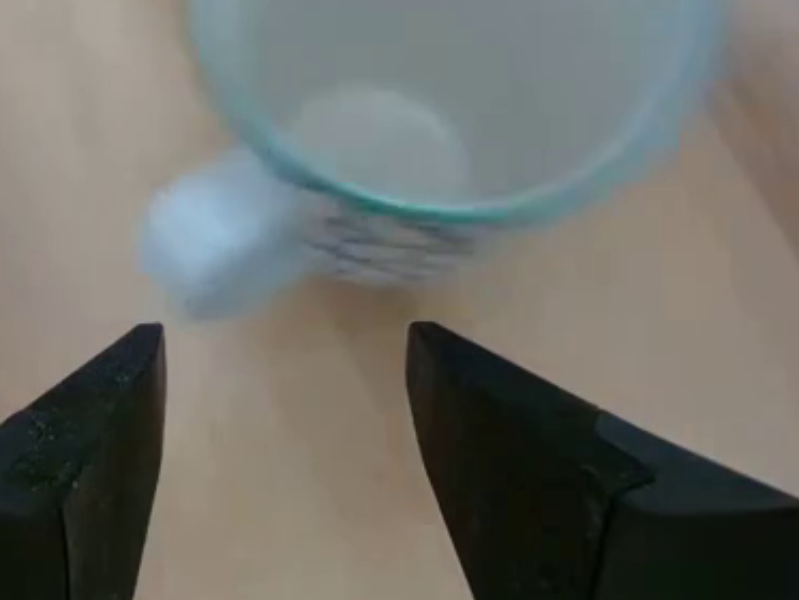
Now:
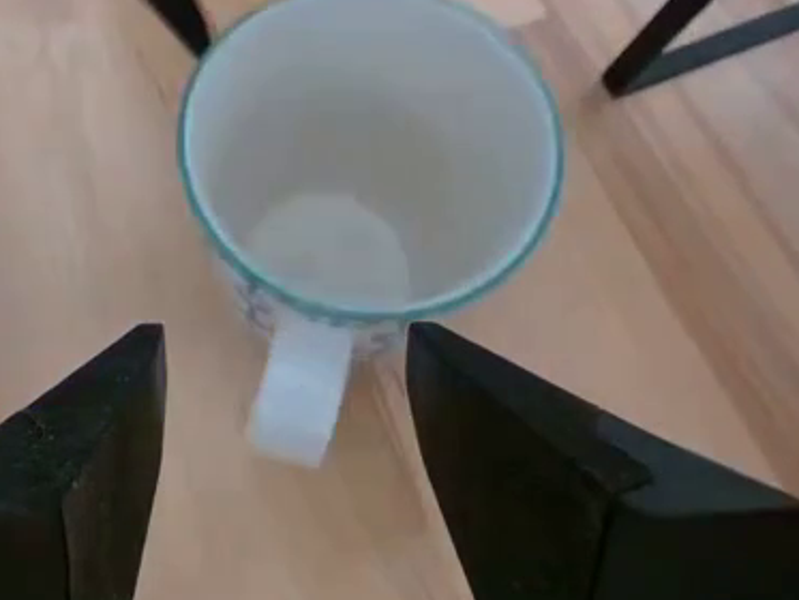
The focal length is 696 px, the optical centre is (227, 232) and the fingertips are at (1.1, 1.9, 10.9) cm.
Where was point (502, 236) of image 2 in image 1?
[600, 133]
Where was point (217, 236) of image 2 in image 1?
[237, 116]
